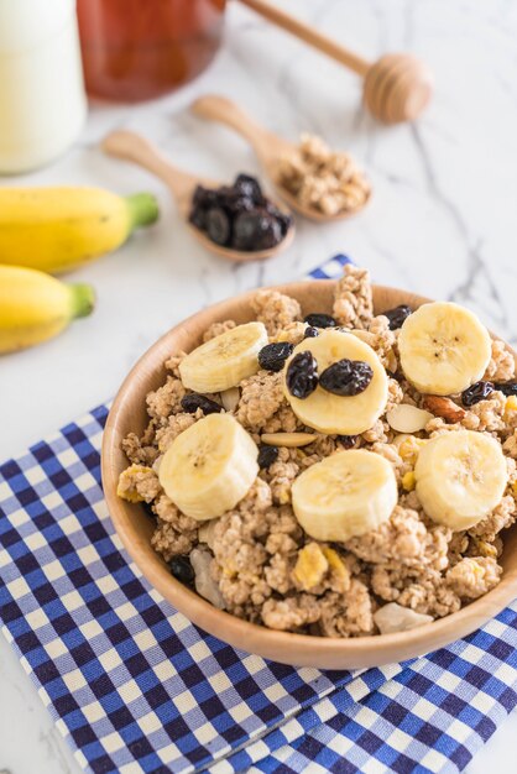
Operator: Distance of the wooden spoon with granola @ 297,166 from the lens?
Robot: about 24 inches
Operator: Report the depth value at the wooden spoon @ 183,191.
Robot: about 24 inches
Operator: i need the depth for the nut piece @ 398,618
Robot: about 17 inches
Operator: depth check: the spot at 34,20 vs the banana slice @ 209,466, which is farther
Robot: the spot at 34,20
